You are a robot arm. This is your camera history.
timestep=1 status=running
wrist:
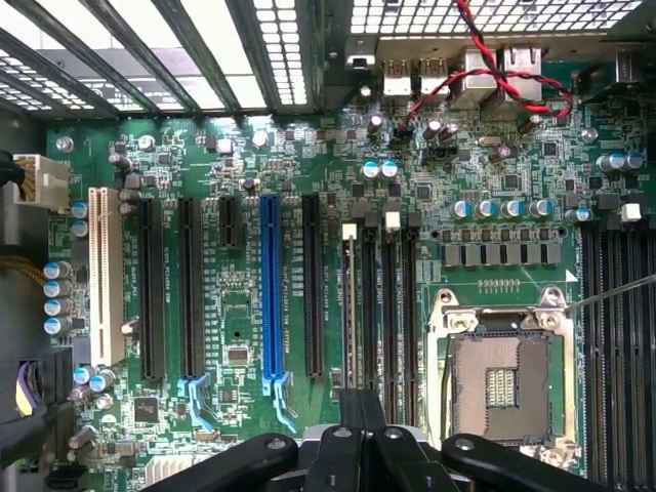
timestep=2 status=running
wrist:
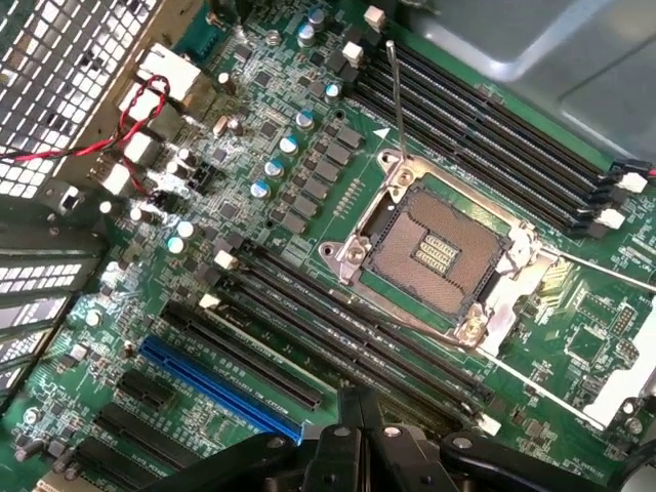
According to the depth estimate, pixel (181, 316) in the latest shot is 19.6 cm from the camera.
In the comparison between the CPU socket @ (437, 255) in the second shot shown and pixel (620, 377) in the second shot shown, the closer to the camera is pixel (620, 377) in the second shot shown.
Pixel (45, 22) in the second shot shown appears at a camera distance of 12.8 cm.
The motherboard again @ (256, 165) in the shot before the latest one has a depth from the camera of 20.8 cm.
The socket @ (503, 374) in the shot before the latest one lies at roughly 20.8 cm from the camera.
